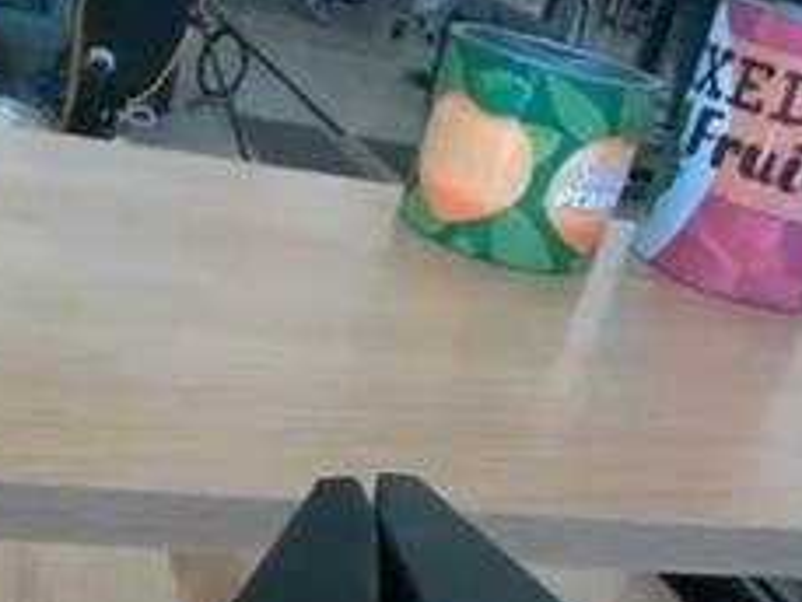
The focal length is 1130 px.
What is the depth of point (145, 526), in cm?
19.7
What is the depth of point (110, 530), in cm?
19.6
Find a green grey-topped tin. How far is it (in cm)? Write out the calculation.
Location: (544, 106)
Edge pixels: (427, 123), (622, 181)
Size in the image = √((622 - 427)² + (181 - 123)²) = 203 px
Real size ≈ 6.2 cm
Distance from the camera = focal length × real size / size in the image = 1130 × 6.2 / 203 = 34.5 cm
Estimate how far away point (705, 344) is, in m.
0.321
